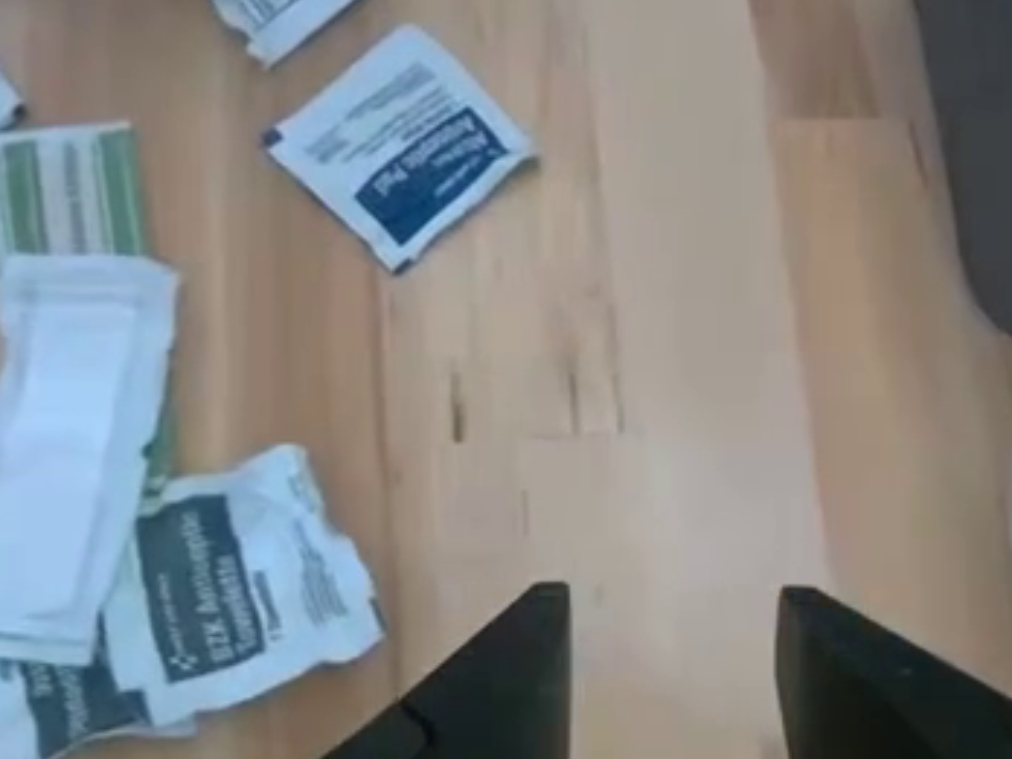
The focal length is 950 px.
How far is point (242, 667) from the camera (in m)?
0.189
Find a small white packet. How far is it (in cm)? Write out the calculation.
Position in the image: (399, 146)
Opposite edges: (330, 207), (473, 79)
Size in the image = sqrt((473 - 330)^2 + (207 - 79)^2) = 192 px
Actual size ≈ 4.8 cm
Depth = focal length * actual size / size in the image = 950 * 4.8 / 192 = 23.8 cm
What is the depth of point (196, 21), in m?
0.223
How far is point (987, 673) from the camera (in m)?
0.214
